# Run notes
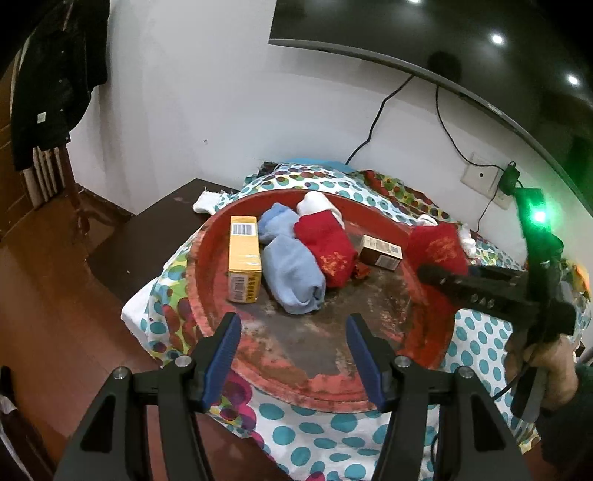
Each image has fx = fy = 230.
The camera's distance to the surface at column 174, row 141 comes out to 67.9 cm.
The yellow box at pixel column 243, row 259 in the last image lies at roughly 21.1 cm from the camera.
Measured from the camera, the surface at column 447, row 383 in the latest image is 6.0 cm away.
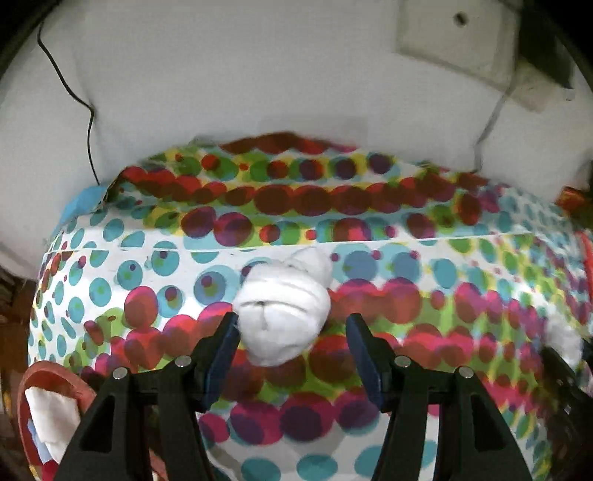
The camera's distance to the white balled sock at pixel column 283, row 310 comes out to 10.6 cm.
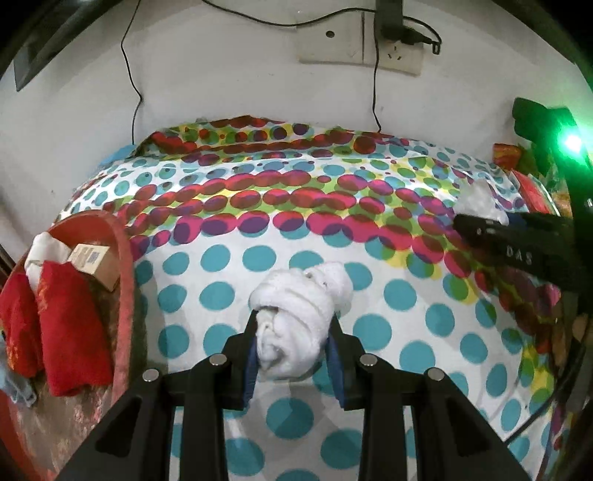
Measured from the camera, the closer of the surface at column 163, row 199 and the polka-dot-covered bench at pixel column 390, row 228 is the polka-dot-covered bench at pixel column 390, row 228.
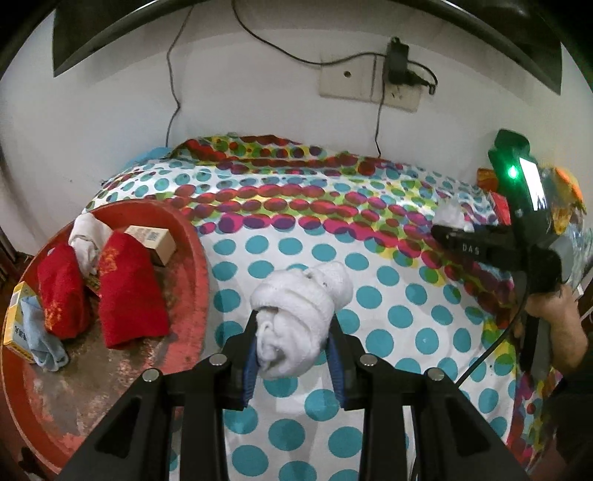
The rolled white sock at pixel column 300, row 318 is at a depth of 9.4 cm.
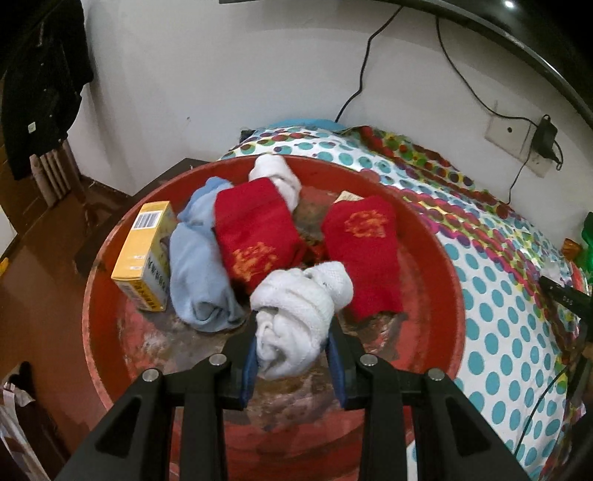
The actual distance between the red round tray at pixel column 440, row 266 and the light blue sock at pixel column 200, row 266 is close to 19.9 cm.
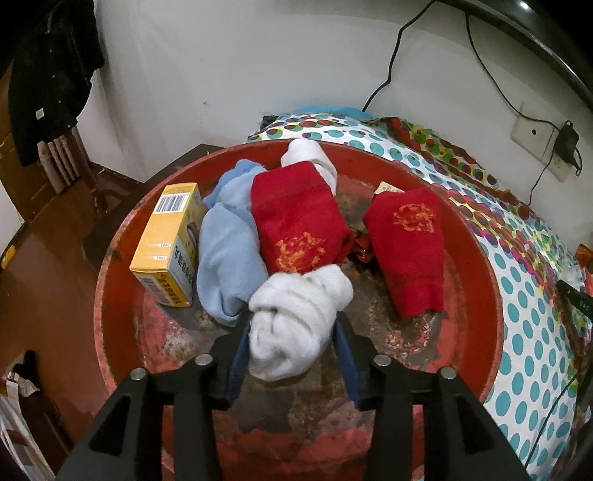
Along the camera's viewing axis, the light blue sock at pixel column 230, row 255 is 12.5 cm out.
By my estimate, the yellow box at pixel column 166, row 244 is 12.8 cm from the camera.
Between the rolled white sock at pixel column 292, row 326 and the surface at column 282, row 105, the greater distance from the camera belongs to the surface at column 282, row 105.
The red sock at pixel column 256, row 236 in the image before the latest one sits 16.6 cm from the camera.
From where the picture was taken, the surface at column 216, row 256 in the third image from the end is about 22.2 cm away.
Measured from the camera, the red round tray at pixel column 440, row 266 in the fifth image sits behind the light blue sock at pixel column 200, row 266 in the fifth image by 3.8 cm.
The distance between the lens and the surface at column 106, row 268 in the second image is 14.2 cm.
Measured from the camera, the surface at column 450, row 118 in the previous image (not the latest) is 28.1 cm away.
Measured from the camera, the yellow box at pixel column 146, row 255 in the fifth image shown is 14.2 cm away.
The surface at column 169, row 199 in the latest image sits 15.4 cm from the camera.
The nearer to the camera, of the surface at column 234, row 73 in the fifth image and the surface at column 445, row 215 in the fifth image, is the surface at column 445, row 215 in the fifth image.
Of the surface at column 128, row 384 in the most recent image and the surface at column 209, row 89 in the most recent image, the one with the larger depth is the surface at column 209, row 89 in the most recent image.
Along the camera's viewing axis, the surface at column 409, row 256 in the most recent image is 14.3 cm out.
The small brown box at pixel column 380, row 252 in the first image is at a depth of 29.6 cm.
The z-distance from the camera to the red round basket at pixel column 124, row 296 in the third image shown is 10.3 cm.
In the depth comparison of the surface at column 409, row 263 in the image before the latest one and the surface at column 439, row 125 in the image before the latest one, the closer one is the surface at column 409, row 263 in the image before the latest one.
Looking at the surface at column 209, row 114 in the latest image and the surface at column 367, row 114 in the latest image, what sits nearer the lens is the surface at column 367, row 114 in the latest image.
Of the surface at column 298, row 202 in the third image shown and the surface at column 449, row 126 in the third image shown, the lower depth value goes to the surface at column 298, row 202 in the third image shown.
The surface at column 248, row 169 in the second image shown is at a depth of 19.0 cm.
